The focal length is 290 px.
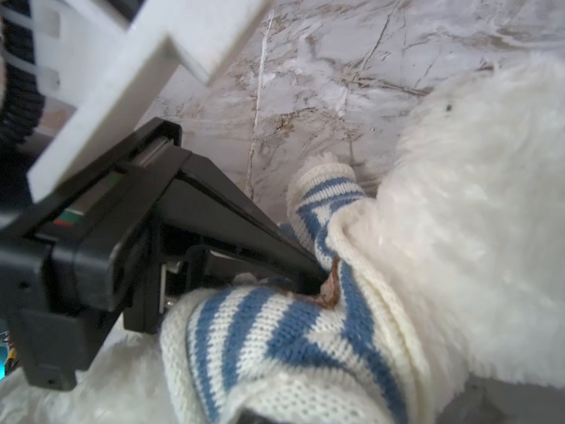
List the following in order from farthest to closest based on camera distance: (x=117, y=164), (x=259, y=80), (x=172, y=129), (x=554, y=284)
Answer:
1. (x=259, y=80)
2. (x=172, y=129)
3. (x=117, y=164)
4. (x=554, y=284)

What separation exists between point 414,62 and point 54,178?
0.27m

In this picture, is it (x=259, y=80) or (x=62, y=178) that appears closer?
(x=62, y=178)

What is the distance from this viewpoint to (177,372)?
0.337 ft

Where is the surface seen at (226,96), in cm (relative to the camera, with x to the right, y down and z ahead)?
(-6.5, -12.8, 35.2)

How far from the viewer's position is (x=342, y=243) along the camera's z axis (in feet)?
0.40

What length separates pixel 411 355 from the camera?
0.294 ft

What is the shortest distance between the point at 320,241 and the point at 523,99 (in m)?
0.09

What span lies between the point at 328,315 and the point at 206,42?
0.270 feet

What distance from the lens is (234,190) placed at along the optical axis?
0.430 ft

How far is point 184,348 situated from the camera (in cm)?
10.6

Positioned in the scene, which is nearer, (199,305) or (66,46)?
(66,46)

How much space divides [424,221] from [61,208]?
0.382 ft

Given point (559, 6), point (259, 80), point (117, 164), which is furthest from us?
point (259, 80)

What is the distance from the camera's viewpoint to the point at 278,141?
276 mm

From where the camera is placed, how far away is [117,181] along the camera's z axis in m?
0.10

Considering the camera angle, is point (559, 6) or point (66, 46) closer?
point (66, 46)

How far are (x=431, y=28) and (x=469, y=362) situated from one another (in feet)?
0.88

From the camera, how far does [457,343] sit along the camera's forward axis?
9.6 cm

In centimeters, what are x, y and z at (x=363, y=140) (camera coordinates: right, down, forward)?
(6.6, -5.4, 23.4)

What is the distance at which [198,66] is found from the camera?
0.261 ft

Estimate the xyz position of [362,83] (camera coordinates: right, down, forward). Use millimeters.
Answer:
(73, -108, 263)

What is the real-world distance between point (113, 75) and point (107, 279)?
50mm
